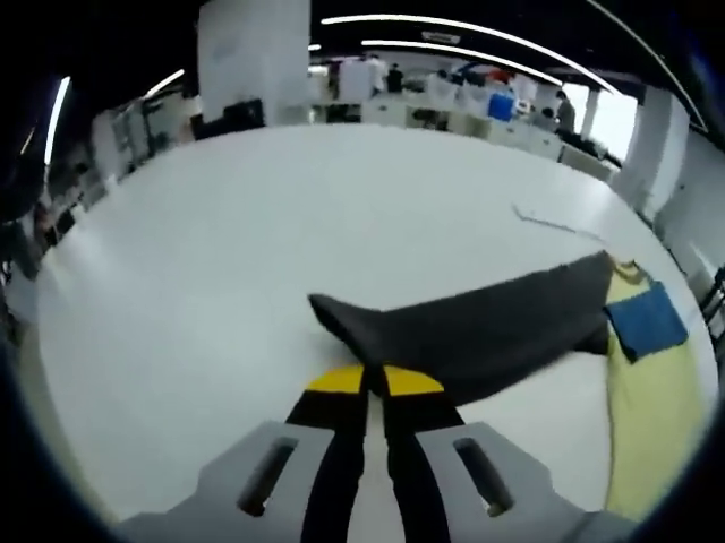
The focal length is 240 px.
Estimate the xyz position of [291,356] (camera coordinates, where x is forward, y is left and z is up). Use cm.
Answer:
(17.5, 6.4, -7.2)

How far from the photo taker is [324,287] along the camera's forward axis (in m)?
0.229

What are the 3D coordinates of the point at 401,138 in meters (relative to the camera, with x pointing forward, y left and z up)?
(0.664, -0.092, 0.392)

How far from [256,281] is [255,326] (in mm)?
58

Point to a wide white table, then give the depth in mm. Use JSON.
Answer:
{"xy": [227, 249], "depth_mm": 272}

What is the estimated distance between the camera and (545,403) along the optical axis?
134 millimetres

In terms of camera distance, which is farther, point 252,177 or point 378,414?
point 252,177

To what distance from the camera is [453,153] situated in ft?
1.891

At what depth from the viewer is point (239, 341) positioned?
18.2 cm

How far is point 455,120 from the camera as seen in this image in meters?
3.520

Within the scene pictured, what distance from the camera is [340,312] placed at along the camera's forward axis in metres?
0.148

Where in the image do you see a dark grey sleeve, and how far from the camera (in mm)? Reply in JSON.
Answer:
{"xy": [476, 322], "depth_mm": 183}

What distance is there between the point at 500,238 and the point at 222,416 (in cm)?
36.5

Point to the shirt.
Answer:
[651, 390]

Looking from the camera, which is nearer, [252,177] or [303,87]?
[252,177]

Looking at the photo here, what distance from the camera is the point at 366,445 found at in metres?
0.127

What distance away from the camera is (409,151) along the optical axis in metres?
0.566

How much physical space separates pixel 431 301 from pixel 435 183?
27.9 centimetres

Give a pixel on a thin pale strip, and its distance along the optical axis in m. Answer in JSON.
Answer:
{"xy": [555, 223], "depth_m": 0.334}

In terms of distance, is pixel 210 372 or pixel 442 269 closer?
pixel 210 372

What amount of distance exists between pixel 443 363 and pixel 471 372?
0.023 meters
